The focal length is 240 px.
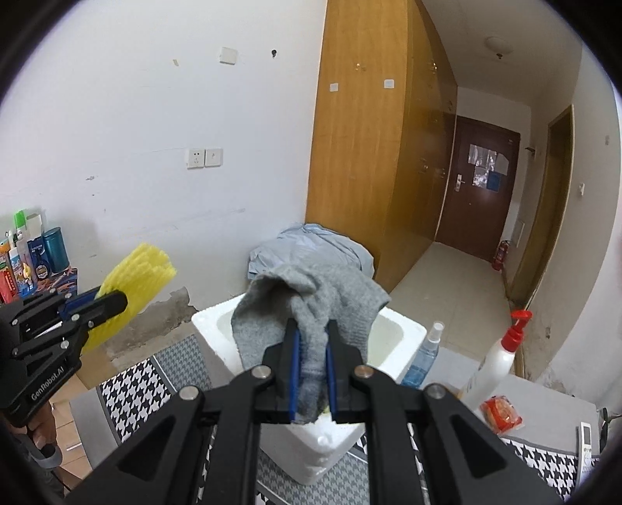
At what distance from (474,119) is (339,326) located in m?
3.888

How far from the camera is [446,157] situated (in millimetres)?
2547

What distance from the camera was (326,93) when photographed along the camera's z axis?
1.215 metres

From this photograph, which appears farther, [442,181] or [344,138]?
[442,181]

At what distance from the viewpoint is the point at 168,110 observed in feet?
2.233

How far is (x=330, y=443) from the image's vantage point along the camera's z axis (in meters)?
0.119

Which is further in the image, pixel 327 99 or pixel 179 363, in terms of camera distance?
pixel 327 99

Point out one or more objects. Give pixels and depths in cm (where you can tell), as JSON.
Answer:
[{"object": "blue spray bottle", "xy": [423, 357], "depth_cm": 29.8}, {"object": "remote", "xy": [586, 439]}, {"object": "red packet", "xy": [501, 416]}, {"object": "foam box", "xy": [400, 342], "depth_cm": 20.8}, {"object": "red-capped pump bottle", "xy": [494, 361], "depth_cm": 21.2}, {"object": "grey sock", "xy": [311, 299], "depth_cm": 11.8}]

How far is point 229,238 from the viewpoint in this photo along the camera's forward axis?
3.950 ft

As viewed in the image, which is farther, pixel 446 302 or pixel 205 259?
pixel 446 302

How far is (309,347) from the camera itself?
101 mm

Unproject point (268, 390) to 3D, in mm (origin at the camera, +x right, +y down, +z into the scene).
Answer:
(-15, 42, 71)

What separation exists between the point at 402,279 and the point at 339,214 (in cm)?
113.6

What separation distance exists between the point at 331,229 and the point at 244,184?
64.9 cm

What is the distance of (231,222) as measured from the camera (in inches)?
46.32

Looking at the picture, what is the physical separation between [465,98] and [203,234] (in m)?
3.835

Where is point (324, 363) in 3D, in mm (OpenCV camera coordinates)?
(6, 43, 99)

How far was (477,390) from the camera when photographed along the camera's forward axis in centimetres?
22.4
